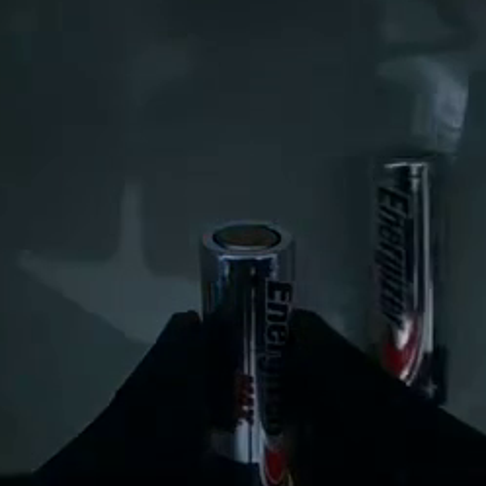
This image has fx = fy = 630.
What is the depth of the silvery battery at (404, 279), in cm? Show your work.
Actual size: about 1.2 cm
Edge pixels: (374, 280), (436, 278)
Size in pixels = sqrt((436 - 374)^2 + (280 - 278)^2) = 62 px
Distance = focal length * actual size / size in pixels = 630 * 1.2 / 62 = 12.2 cm
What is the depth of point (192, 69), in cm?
12.3
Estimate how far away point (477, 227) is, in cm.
12.5
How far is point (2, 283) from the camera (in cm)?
14.2
